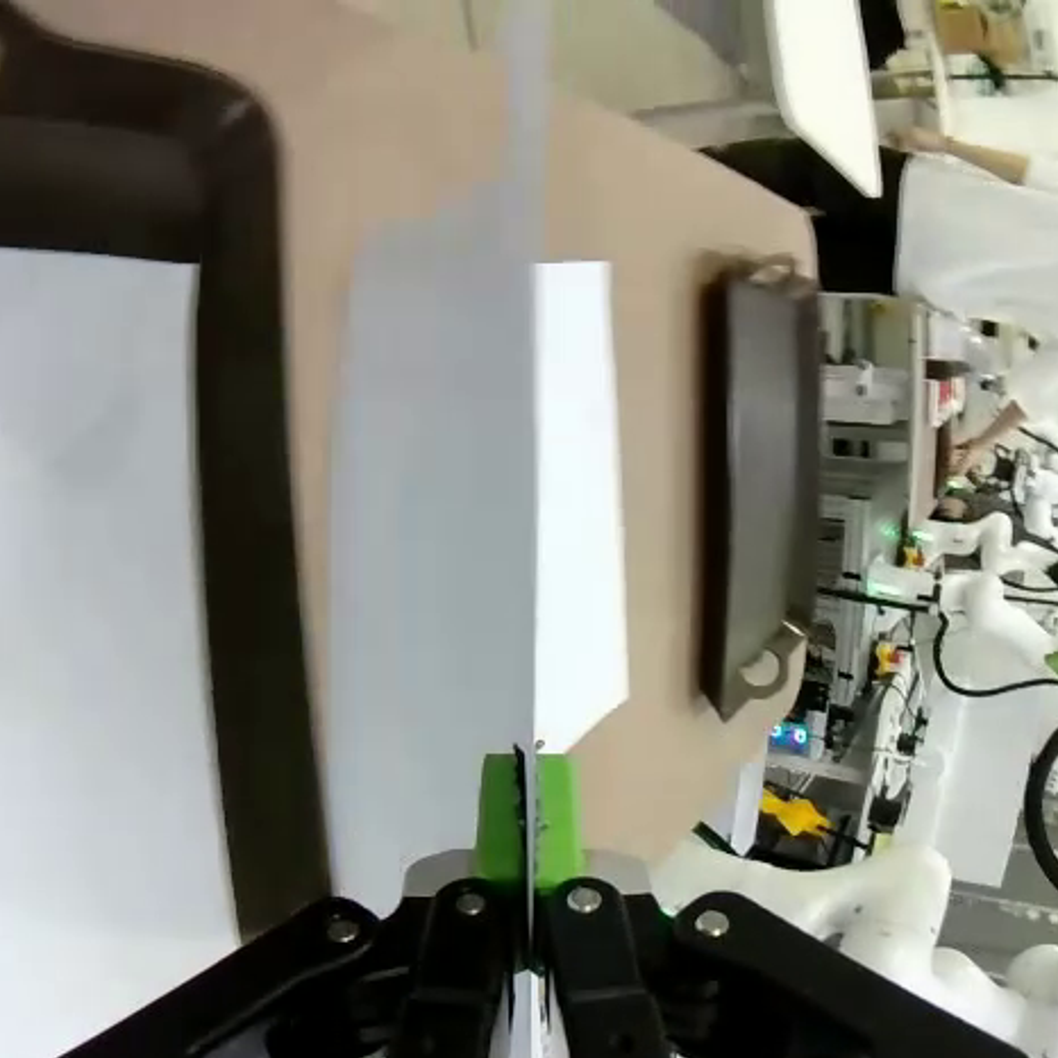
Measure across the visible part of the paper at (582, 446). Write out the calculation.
Physical span ≈ 30.1 cm
Opposite edges: (581, 736), (583, 264)
Apparent span = sqrt((583 - 581)^2 + (736 - 264)^2) = 472 px
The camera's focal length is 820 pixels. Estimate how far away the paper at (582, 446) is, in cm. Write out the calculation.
Distance = focal length * physical span / apparent span = 820 * 30.1 / 472 = 52.3 cm
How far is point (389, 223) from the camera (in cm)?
33.2
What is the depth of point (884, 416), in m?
2.16
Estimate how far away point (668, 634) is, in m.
0.63
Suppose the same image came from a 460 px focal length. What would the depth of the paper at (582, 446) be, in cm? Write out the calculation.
Distance = focal length * physical span / apparent span = 460 * 30.1 / 472 = 29.3 cm
